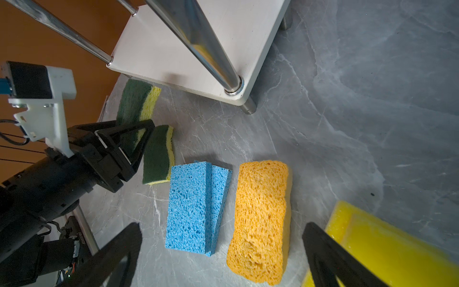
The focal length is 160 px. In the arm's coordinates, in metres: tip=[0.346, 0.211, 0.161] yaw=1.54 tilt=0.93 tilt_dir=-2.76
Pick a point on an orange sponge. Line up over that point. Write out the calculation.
Orange sponge: at (260, 219)
Going straight down, the gripper lands at: (262, 218)
Error right in the image ≈ -0.002 m
Error up in the image ≈ 0.000 m
Image right, in the arm's axes = (cos(yaw), sin(yaw)) = (cos(1.54), sin(1.54)) = (0.031, 1.000)
Image up, in the arm's axes = (-sin(yaw), cos(yaw)) = (-1.000, 0.031)
Move = error right × image right + error up × image up = -0.002 × (0.031, 1.000) + 0.000 × (-1.000, 0.031) = (0.000, -0.002) m
New position = tip + move = (0.346, 0.211) + (0.000, -0.002) = (0.346, 0.209) m
Length of the move = √(0.000² + (-0.002)²) = 0.002 m
Lined up before the move (within 0.02 m)? 0.002 < 0.02, so yes
